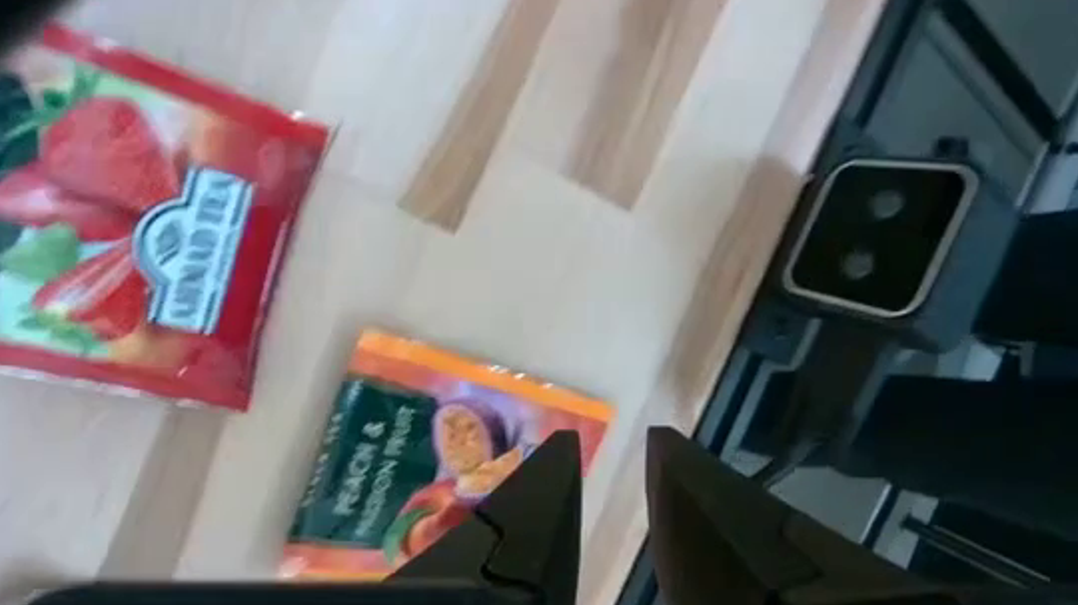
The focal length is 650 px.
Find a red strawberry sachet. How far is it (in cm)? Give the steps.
Location: (118, 178)
Opposite edges: (49, 373), (143, 59)
Apparent size = sqrt((143 - 49)^2 + (373 - 59)^2) = 328 px
Actual size ≈ 6.3 cm
Distance = focal length * actual size / apparent size = 650 * 6.3 / 328 = 12.5 cm
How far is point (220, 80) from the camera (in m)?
0.13
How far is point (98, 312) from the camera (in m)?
0.13
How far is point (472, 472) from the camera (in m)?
0.17
